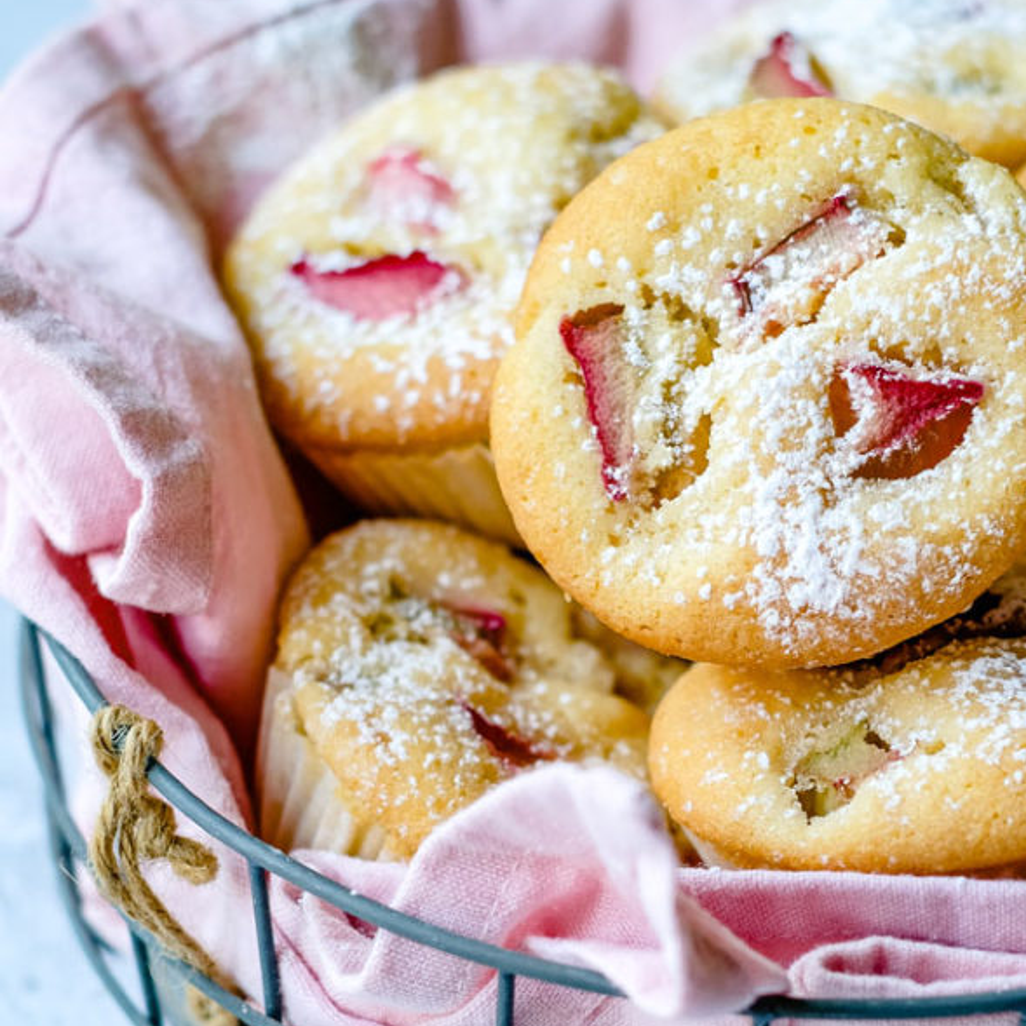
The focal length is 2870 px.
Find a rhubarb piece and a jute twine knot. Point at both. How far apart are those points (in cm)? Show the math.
Rhubarb piece: at (607, 391), depth ≈ 33.9 cm
Jute twine knot: at (148, 840), depth ≈ 32.9 cm
Offset across the image ≈ 7.4 cm
Depth offset = 33.9 − 32.9 = 1.0 cm
Distance = √(offset across the image² + depth offset²) = √(7.4² + 1.0²) = 7.5 cm
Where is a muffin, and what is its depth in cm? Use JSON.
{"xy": [976, 737], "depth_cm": 33.0}
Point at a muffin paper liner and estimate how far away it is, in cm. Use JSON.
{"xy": [424, 485], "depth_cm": 38.7}
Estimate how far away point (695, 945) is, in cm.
29.1
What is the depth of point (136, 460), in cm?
33.8
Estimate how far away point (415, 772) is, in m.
0.342
